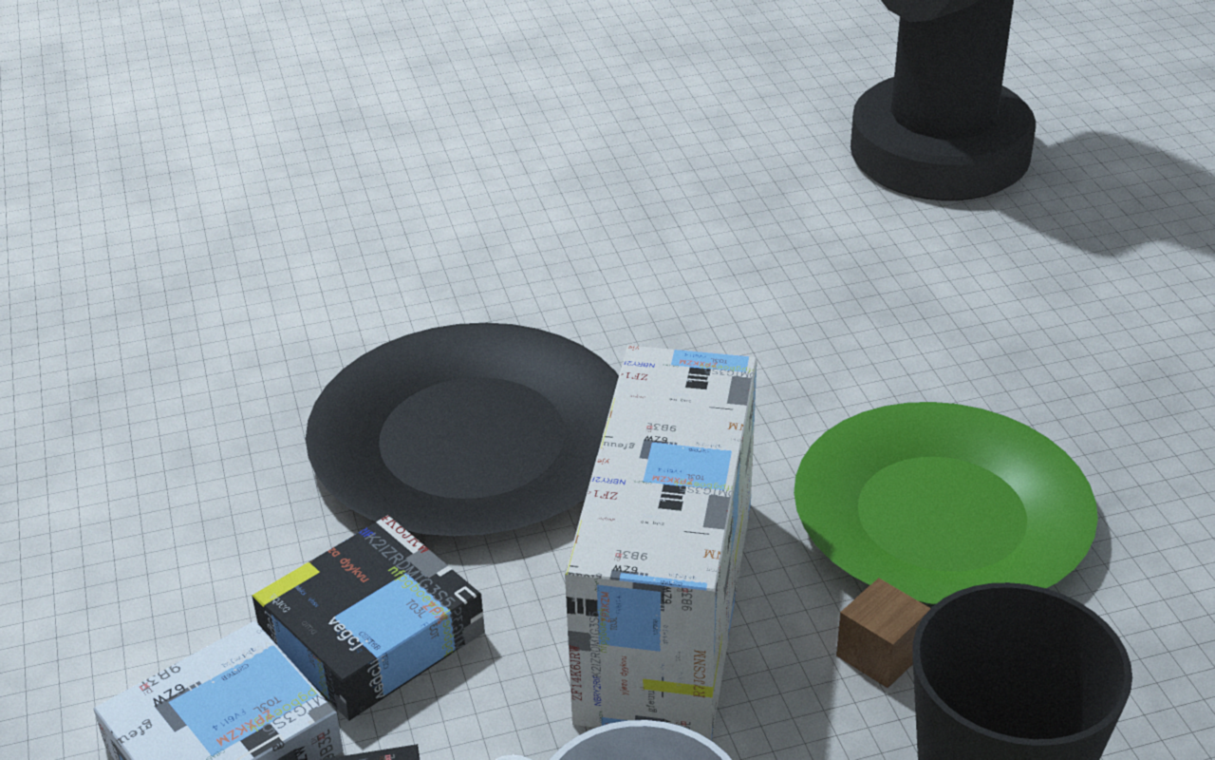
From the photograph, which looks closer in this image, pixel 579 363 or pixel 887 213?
pixel 579 363

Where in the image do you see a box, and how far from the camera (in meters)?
(662, 541), 0.782 meters

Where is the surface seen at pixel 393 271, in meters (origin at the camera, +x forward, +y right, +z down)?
(1.130, -0.139, -0.071)

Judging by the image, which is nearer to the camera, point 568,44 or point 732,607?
point 732,607

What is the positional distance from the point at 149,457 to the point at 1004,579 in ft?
1.574

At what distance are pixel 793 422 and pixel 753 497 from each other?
0.069 meters

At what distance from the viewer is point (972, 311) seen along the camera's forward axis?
3.554ft

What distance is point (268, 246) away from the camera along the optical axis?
1.155 m

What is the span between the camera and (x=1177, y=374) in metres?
1.030

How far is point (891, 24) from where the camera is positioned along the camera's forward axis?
138.2 cm

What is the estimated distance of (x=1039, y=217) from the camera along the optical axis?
45.81 inches

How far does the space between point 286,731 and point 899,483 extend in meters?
0.363

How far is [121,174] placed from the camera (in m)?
1.229

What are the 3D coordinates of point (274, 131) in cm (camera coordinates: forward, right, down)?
(127.1, -24.4, -18.2)

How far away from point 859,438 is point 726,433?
6.23 inches

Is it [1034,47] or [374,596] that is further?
[1034,47]

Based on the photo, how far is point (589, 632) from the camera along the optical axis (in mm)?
788

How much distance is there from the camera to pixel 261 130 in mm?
1273
